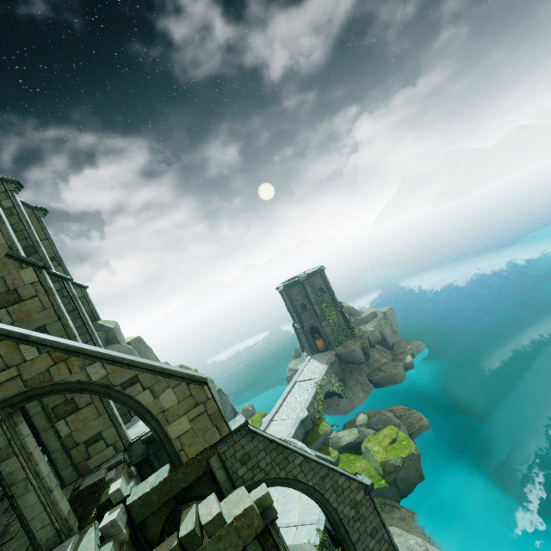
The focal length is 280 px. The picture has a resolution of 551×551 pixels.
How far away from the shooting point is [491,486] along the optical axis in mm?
19031

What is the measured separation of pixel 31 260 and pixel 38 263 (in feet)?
0.89

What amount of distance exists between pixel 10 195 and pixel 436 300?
73.8 metres

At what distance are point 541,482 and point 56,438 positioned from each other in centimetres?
3332

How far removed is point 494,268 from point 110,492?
7555 centimetres

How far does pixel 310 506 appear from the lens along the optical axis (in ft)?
49.6

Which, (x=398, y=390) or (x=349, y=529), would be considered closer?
(x=349, y=529)

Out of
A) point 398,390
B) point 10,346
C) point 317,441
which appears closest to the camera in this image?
point 10,346

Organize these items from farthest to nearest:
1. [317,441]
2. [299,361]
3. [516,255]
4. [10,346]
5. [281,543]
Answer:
[516,255] > [299,361] > [317,441] > [10,346] > [281,543]

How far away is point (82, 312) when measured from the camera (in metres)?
16.4

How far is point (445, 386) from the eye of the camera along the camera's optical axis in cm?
3394

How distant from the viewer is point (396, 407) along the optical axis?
86.9 feet

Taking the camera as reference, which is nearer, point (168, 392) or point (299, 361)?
point (168, 392)

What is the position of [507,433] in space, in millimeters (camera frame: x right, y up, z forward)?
(21397, -14569, 25406)

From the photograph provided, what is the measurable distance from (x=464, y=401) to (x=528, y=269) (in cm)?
3725

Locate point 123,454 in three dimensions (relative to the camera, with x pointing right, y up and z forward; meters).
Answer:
(-6.91, -8.13, 12.53)

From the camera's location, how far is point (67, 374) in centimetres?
895

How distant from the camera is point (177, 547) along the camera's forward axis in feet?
19.9

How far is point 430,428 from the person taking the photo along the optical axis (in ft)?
77.5

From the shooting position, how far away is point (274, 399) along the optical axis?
44781 mm

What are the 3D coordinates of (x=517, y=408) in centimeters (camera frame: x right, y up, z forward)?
(2541, -1395, 2889)

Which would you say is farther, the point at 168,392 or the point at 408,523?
the point at 408,523

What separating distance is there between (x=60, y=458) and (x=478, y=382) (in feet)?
137
